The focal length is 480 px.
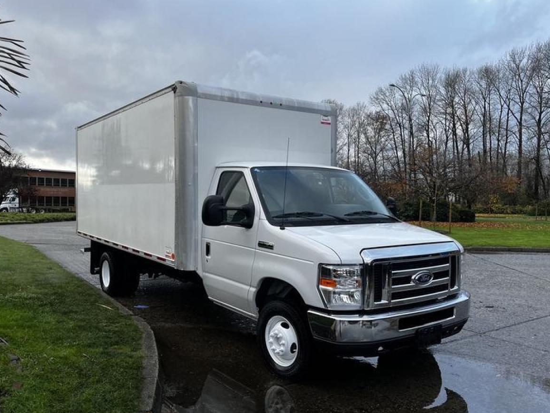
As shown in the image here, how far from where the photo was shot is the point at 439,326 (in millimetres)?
4484

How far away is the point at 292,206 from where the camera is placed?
5.09 m

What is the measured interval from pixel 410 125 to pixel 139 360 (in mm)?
57779

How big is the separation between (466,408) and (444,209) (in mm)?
23199

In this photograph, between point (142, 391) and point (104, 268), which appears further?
point (104, 268)

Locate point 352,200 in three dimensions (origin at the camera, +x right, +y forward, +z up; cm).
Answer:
(89, 553, 7)

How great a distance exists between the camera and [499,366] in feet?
17.0

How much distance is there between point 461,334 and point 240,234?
333cm

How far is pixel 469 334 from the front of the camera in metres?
6.34

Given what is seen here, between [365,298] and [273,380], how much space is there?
1402 millimetres

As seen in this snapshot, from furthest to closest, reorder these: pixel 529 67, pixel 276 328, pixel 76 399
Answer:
pixel 529 67
pixel 276 328
pixel 76 399

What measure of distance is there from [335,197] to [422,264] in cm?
143

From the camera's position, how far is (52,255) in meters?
14.1

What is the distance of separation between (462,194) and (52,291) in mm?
26104

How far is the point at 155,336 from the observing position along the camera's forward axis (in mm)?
6227

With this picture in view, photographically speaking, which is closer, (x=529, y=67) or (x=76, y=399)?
(x=76, y=399)

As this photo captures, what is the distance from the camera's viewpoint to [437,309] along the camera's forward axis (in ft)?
14.7

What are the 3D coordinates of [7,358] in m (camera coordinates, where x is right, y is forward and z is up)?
(-2.52, 4.47, -1.43)

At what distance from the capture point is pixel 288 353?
4.65m

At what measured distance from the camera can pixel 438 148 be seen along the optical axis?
85.5 feet

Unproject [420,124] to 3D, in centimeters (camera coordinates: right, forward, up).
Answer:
(1773, 5843, 995)

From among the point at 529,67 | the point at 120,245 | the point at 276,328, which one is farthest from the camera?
the point at 529,67

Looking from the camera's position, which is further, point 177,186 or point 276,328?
point 177,186
